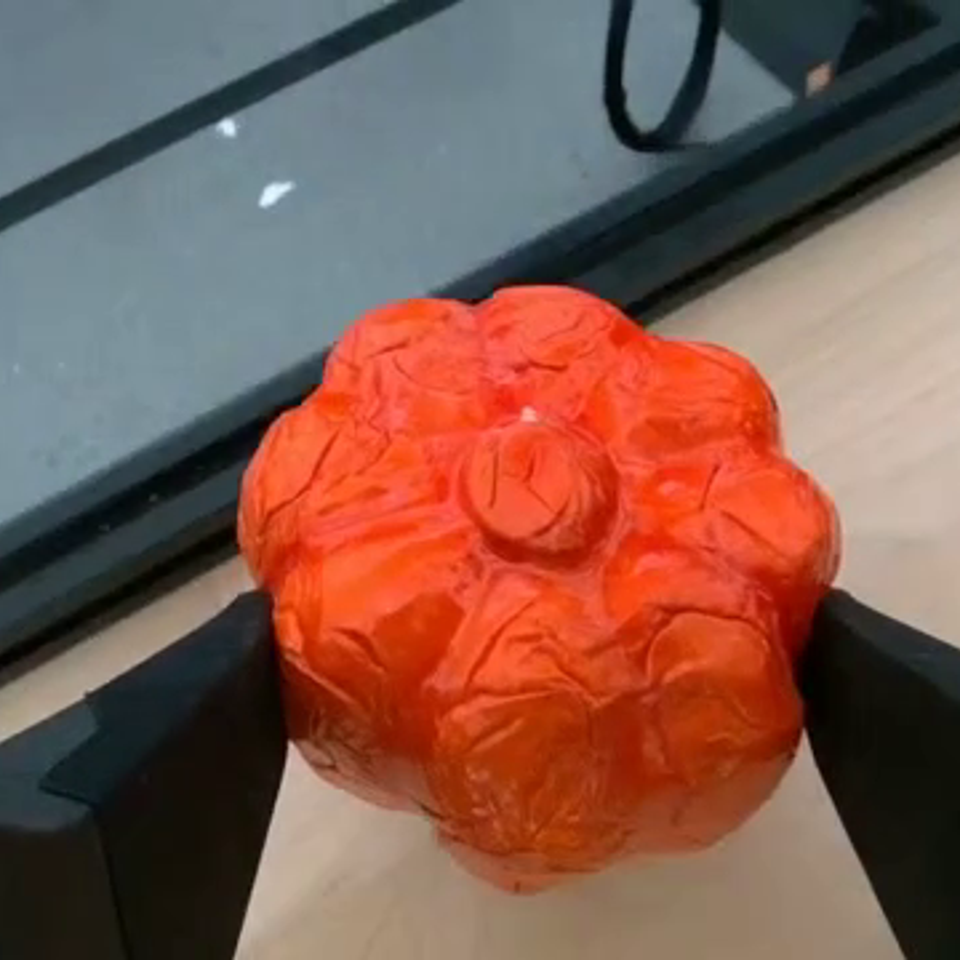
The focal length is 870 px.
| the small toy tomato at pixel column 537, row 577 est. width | 6.2 cm |
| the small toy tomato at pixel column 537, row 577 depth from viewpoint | 8.7 cm |
